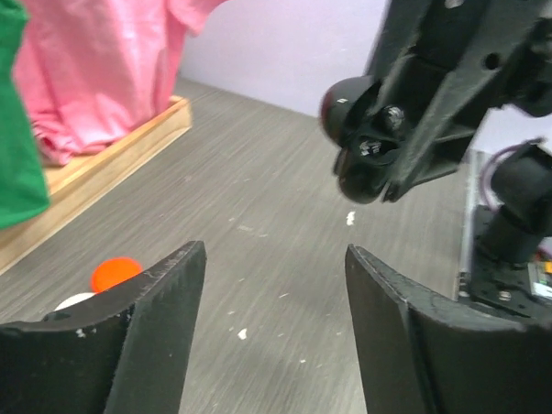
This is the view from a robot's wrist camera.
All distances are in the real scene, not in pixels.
The Euclidean distance from the point at column 292, row 268 to the point at column 120, row 138 measures 34 centimetres.
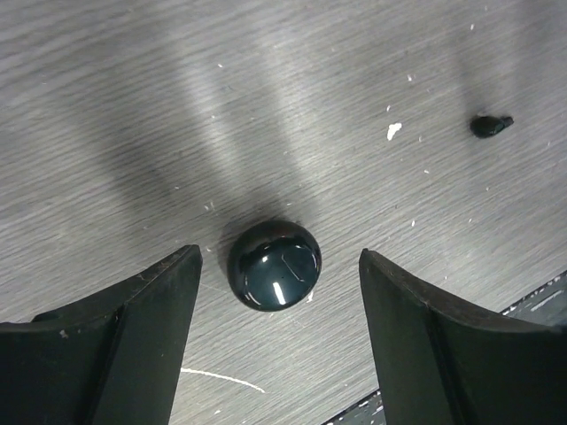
The Euclidean distance from the point at column 376, row 259 to the point at column 162, row 227 measures 10 centimetres.
